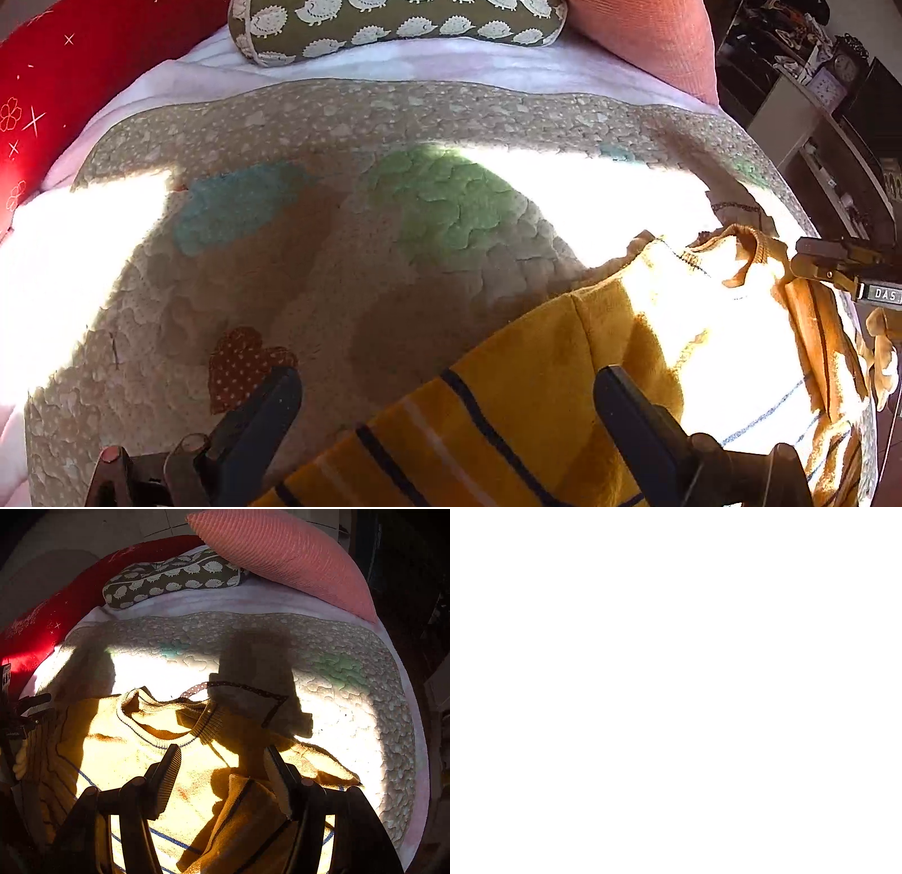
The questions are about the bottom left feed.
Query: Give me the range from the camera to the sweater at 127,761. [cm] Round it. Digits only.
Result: 17
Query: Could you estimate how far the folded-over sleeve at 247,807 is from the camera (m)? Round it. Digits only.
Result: 0.11
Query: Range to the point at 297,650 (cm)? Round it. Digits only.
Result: 22
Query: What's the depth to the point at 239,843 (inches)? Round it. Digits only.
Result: 4
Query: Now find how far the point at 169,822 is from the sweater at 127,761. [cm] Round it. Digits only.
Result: 8
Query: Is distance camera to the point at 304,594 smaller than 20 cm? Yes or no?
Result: No
